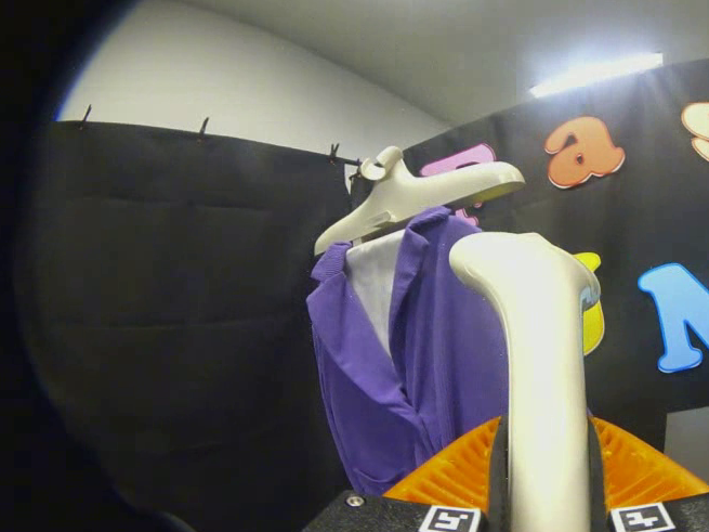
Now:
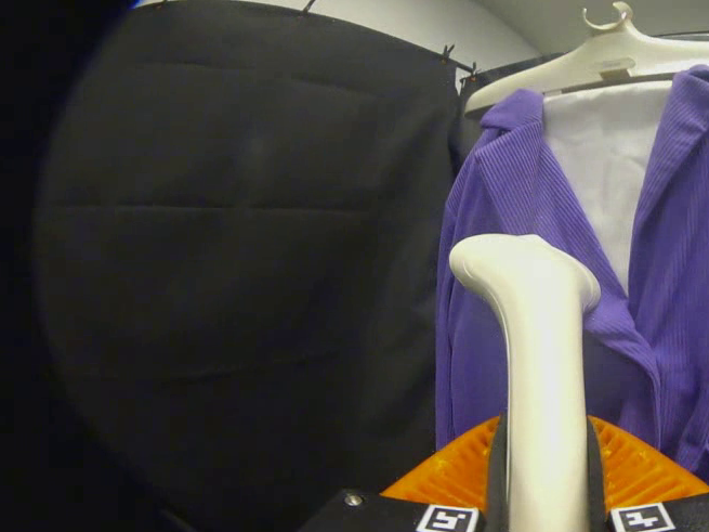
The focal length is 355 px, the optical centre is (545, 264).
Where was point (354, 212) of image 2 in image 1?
[277, 316]
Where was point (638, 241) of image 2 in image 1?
[393, 346]
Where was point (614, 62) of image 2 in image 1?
[379, 217]
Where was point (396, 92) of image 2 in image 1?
[293, 203]
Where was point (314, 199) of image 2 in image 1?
[245, 310]
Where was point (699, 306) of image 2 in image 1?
[431, 383]
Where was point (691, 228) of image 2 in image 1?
[419, 337]
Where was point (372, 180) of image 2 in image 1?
[286, 286]
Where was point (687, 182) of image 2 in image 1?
[414, 308]
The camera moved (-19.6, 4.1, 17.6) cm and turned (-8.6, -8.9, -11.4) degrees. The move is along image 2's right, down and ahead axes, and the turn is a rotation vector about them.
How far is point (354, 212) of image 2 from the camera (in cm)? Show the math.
Same point in image 1: (277, 316)
Lens distortion: too large to triangulate
Depth ≈ 75.5 cm
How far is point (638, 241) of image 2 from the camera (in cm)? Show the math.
Same point in image 1: (393, 346)
Lens distortion: too large to triangulate
Depth ≈ 25.0 cm
